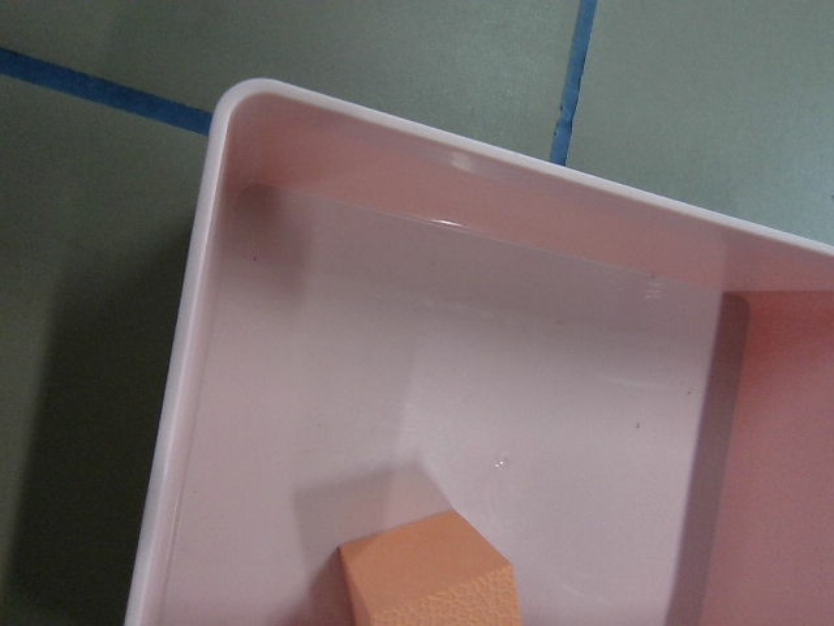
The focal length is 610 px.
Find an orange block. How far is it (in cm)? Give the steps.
Pixel: (426, 573)
Opposite edges: (343, 568), (511, 568)
Apparent size = 511 - 343 = 168 px
Actual size ≈ 7.5 cm
Distance from the camera = focal length · actual size / apparent size = 610 · 7.5 / 168 = 27.2 cm
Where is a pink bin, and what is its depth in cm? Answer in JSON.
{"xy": [433, 320], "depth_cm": 30.0}
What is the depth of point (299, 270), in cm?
27.7
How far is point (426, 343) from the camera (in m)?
0.299
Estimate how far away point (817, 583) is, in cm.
31.0
